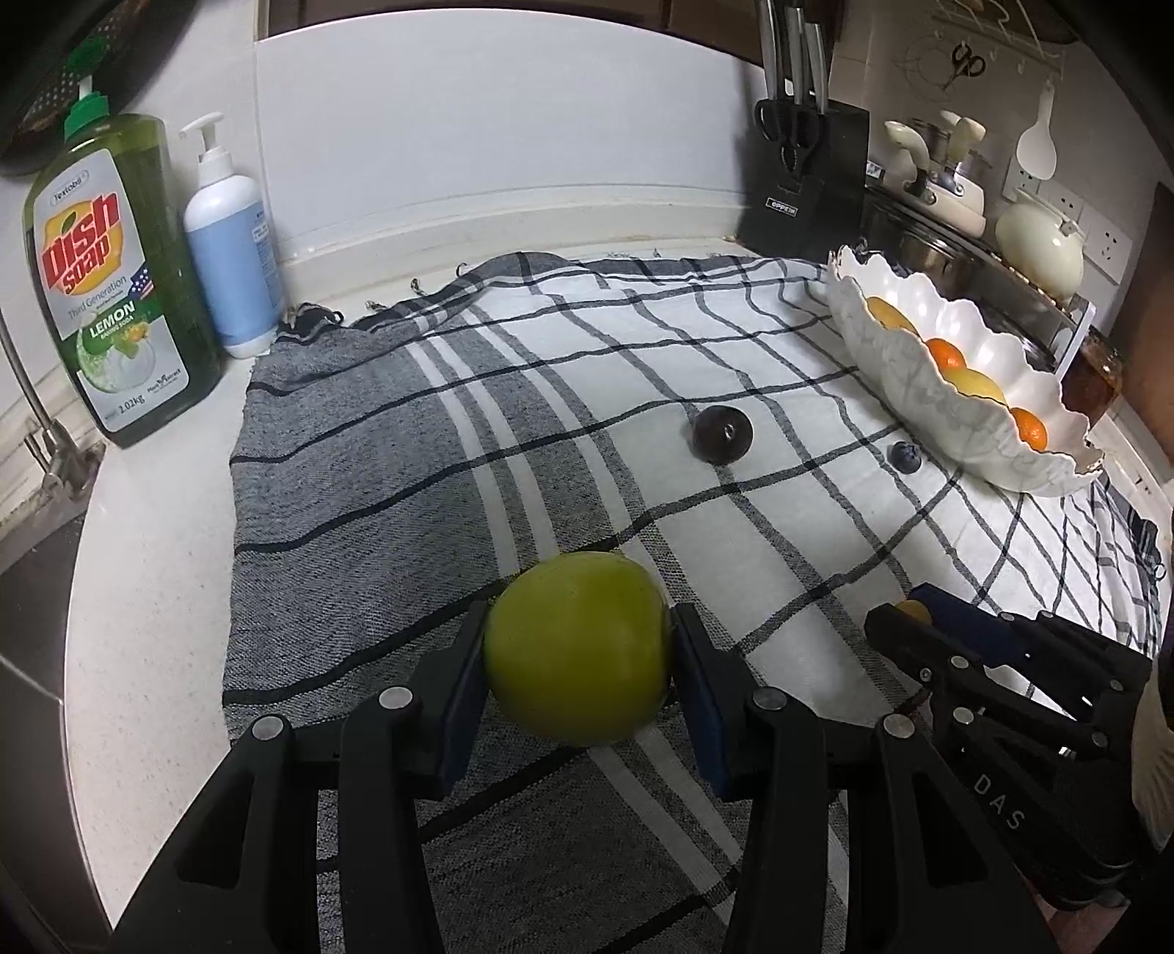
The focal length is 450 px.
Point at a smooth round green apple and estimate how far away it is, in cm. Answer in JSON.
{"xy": [577, 637], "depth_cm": 8.7}
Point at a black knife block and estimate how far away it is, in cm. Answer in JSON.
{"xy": [808, 220], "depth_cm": 38.4}
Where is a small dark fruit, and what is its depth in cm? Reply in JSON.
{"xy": [723, 432], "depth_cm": 19.8}
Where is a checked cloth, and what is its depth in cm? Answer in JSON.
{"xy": [499, 422], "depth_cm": 21.7}
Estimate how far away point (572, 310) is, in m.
0.30
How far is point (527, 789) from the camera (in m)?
0.11
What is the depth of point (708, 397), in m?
0.24
